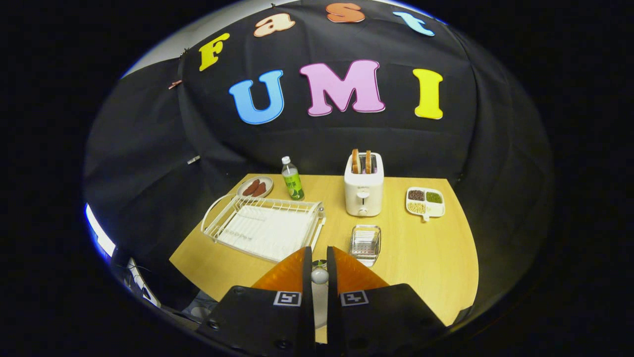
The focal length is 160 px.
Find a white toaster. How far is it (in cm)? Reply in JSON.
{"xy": [364, 184], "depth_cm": 43.4}
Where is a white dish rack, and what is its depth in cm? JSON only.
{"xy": [265, 226], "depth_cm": 53.5}
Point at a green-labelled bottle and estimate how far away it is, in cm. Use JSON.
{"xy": [289, 170], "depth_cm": 55.8}
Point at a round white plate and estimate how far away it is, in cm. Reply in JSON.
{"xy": [265, 179], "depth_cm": 79.7}
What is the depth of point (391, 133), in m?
0.647
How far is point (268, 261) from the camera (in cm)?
40.9
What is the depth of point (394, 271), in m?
0.324
